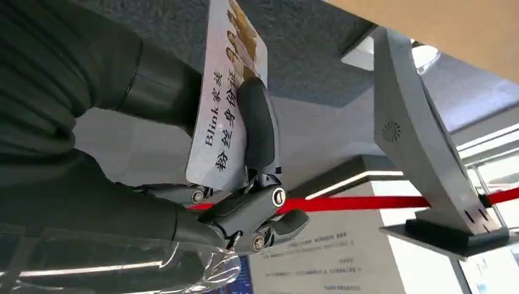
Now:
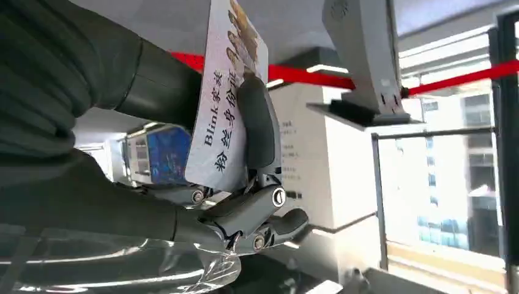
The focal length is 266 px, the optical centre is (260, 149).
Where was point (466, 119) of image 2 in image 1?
out of view
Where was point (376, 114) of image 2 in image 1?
[469, 237]
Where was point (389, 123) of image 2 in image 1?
[486, 244]
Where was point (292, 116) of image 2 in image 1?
[345, 225]
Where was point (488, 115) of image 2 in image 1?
out of view
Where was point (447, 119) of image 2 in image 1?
out of view
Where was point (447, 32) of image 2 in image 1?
[493, 125]
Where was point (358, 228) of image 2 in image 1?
out of view
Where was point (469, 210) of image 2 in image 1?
out of view
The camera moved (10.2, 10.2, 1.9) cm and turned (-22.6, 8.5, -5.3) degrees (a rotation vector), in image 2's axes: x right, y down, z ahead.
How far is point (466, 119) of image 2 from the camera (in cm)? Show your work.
Match in image 1: out of view, so can't triangulate
Estimated depth ≈ 304.2 cm
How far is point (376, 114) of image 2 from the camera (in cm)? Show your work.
Match in image 1: (469, 237)
Lens distortion: small
Corrected for the turn = (469, 237) rotated by (22.6, -8.5, 5.3) degrees = (399, 141)
Parallax in y = 141 − 114 = 27 px
Pixels from centre = 141 − 149 = -8 px
Depth = (focal length × move down − pixels from centre × move ahead) / parallax = (266 × 10.2 − (-8) × 1.9) / 27 = (2713.2 − (-15.2)) / 27 = 2728.4 / 27 = 101.1 cm
